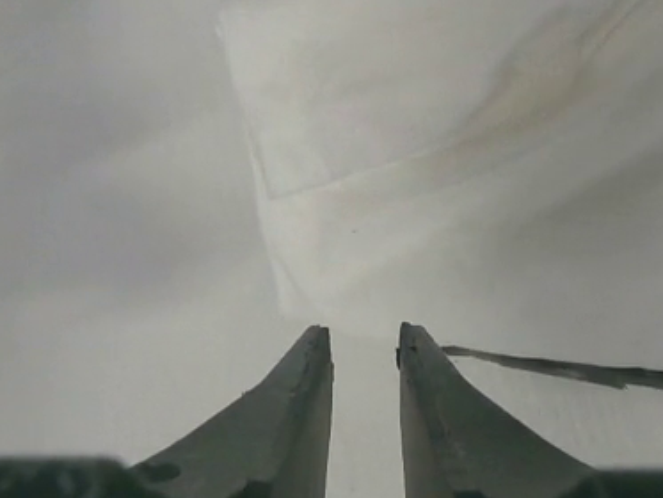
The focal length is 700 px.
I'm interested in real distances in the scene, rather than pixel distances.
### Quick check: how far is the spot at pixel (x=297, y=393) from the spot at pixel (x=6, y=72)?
Best guess: 339 millimeters.

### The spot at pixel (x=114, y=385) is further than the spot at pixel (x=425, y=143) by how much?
144 millimeters farther.

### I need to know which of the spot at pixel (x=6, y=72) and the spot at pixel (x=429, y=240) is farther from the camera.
The spot at pixel (x=6, y=72).

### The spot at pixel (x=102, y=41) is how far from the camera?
The spot at pixel (x=102, y=41) sits about 327 millimeters away.

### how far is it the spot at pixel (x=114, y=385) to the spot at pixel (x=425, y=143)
That's roughly 236 millimeters.

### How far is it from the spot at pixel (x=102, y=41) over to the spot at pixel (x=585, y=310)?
Somewhere around 245 millimeters.

